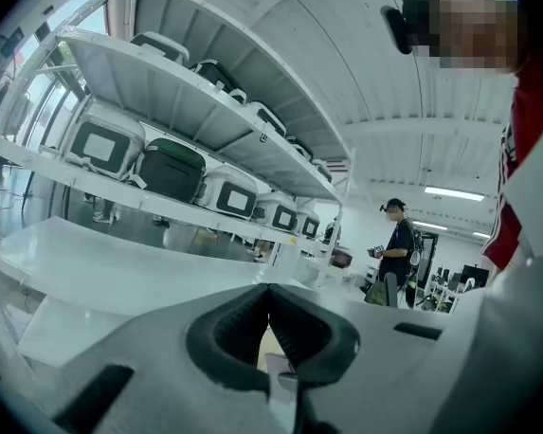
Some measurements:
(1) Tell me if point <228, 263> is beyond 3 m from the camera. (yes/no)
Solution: No.
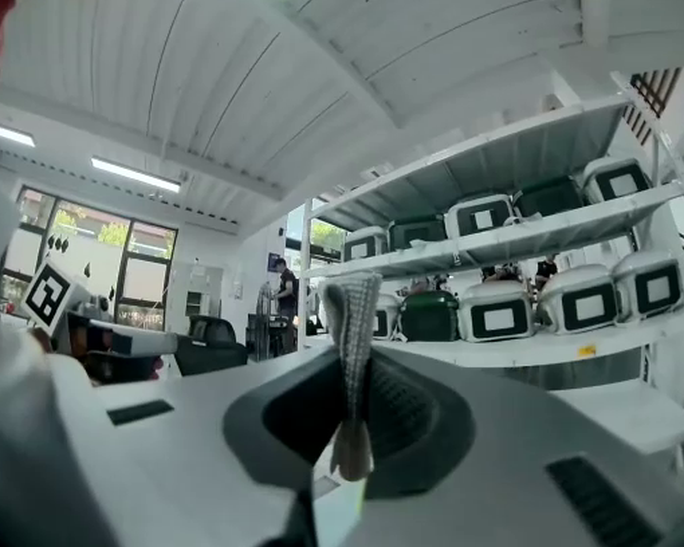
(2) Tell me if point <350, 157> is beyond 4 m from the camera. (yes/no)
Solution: No.
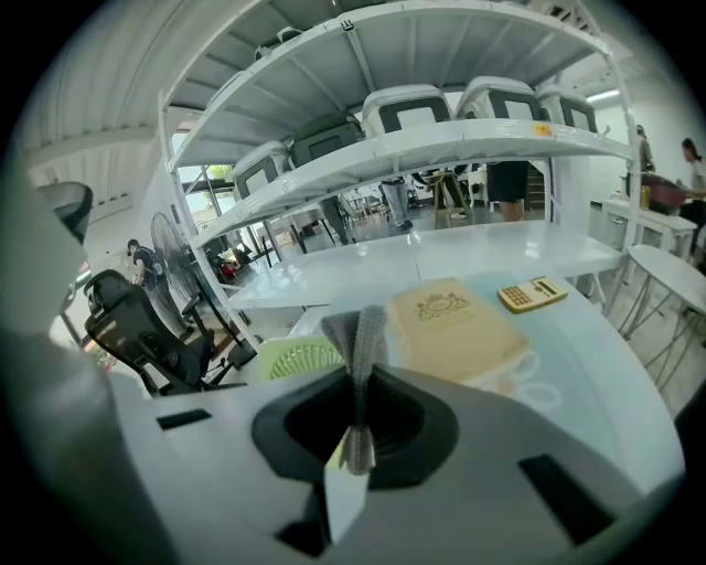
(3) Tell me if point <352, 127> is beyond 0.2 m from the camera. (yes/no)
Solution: Yes.
